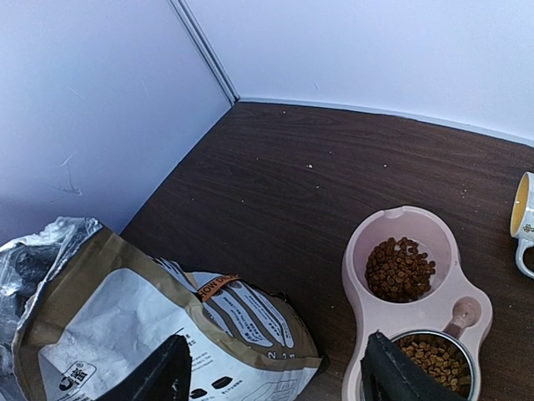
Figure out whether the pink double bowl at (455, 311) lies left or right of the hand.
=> Right
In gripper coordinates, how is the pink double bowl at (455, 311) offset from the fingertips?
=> 0.193 m right / 0.118 m down / 0.110 m forward
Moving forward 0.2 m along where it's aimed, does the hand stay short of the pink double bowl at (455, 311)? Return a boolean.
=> False
